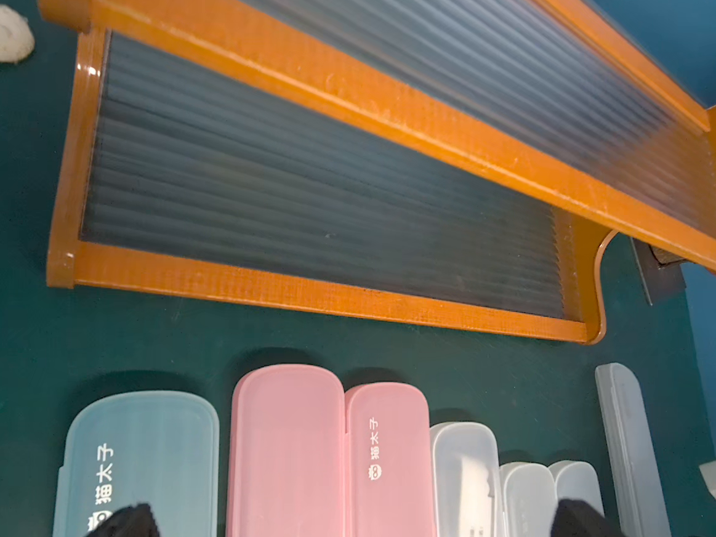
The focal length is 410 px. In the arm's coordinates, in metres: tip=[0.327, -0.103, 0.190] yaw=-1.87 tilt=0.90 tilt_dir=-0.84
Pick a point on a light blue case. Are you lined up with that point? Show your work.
Light blue case: at (143, 440)
Spot straight below the gripper: (194, 442)
Error right in the image ≈ -0.026 m
Error up in the image ≈ 0.002 m
Image right, in the arm's axes = (cos(yaw), sin(yaw)) = (cos(-1.87), sin(-1.87)) = (-0.295, -0.956)
Image up, in the arm's axes = (-sin(yaw), cos(yaw)) = (0.956, -0.295)
Move = error right × image right + error up × image up = -0.026 × (-0.295, -0.956) + 0.002 × (0.956, -0.295) = (0.010, 0.024) m
New position = tip + move = (0.327, -0.103) + (0.010, 0.024) = (0.337, -0.079) m
Distance to move = √(0.010² + 0.024²) = 0.026 m
Lined up (within 0.02 m)? 0.026 ≥ 0.02, so no
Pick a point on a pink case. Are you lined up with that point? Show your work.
Pink case: at (389, 453)
Spot straight below the gripper: (194, 442)
Error right in the image ≈ 0.134 m
Error up in the image ≈ -0.015 m
Image right, in the arm's axes = (cos(yaw), sin(yaw)) = (cos(-1.87), sin(-1.87)) = (-0.295, -0.956)
Image up, in the arm's axes = (-sin(yaw), cos(yaw)) = (0.956, -0.295)
Move = error right × image right + error up × image up = 0.134 × (-0.295, -0.956) + (-0.015) × (0.956, -0.295) = (-0.054, -0.124) m
New position = tip + move = (0.327, -0.103) + (-0.054, -0.124) = (0.273, -0.227) m
Distance to move = √((-0.054)² + (-0.124)²) = 0.135 m
Lined up (within 0.02 m)? 0.135 ≥ 0.02, so no
